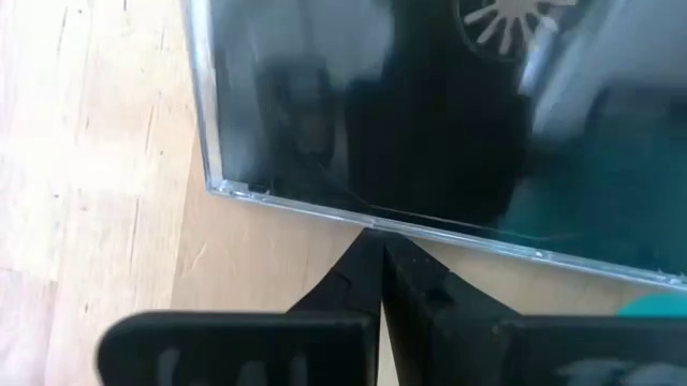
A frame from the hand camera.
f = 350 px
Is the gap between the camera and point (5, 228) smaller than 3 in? no
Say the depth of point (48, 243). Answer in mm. 115 mm
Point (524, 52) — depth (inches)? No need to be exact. 4 in
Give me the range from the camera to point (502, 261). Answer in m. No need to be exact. 0.11 m
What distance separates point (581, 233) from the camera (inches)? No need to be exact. 4 in
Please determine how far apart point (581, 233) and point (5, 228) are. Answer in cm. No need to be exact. 19 cm
